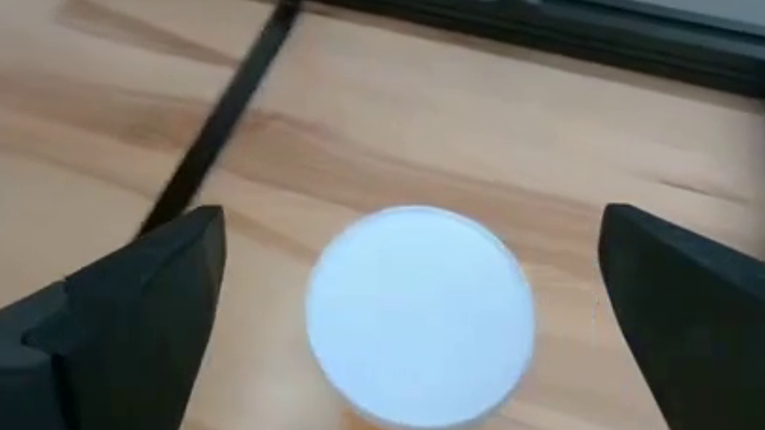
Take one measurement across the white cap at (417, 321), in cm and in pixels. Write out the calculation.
Actual span ≈ 4.2 cm
Opposite edges: (344, 395), (499, 240)
Span in pixels = sqrt((499 - 344)^2 + (395 - 240)^2) = 219 px
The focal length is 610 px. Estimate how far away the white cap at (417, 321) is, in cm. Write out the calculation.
Distance = focal length * actual span / span in pixels = 610 * 4.2 / 219 = 11.7 cm
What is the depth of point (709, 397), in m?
0.079
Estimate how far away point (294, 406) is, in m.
0.169
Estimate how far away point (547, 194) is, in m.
0.210
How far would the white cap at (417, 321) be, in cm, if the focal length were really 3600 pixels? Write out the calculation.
Distance = focal length * actual span / span in pixels = 3600 * 4.2 / 219 = 69.0 cm
